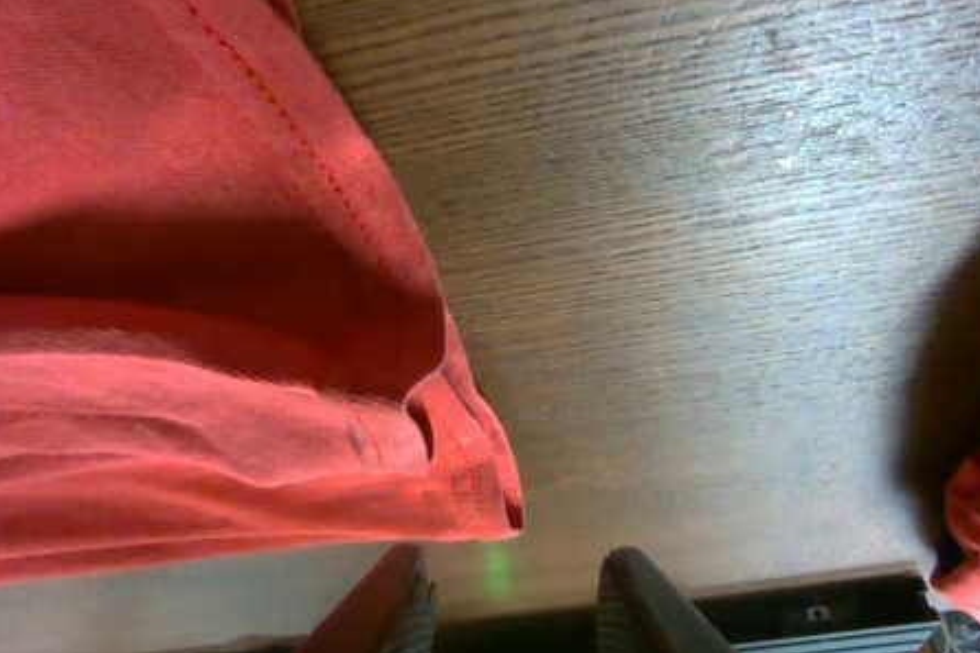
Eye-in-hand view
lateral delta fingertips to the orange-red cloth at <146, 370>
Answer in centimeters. Left 7.8 centimeters.
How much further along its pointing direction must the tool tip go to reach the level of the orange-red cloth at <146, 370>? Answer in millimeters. Roughly 60 millimeters.
